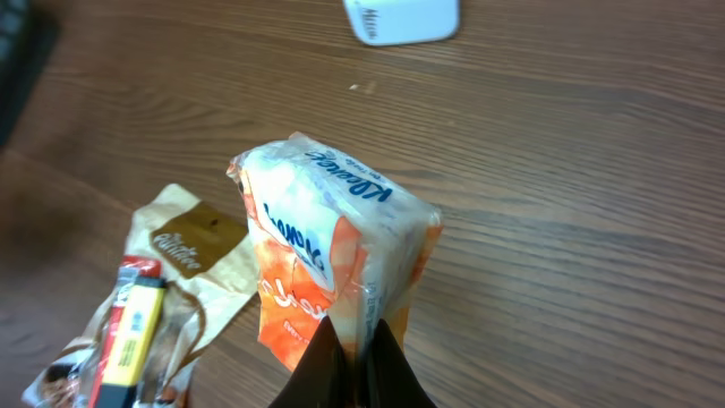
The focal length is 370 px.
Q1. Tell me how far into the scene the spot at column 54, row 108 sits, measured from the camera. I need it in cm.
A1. Looks like 45.7 centimeters.

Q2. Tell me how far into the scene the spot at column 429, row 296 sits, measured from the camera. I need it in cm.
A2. Looks like 27.5 centimeters.

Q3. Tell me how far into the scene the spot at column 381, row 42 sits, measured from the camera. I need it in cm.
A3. Looks like 32.6 centimeters.

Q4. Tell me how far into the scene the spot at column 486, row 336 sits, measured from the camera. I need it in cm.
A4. Looks like 25.7 centimeters.

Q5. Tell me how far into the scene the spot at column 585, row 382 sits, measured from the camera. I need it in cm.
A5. Looks like 23.4 centimeters.

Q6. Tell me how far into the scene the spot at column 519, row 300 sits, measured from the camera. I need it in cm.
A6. Looks like 25.6 centimeters.

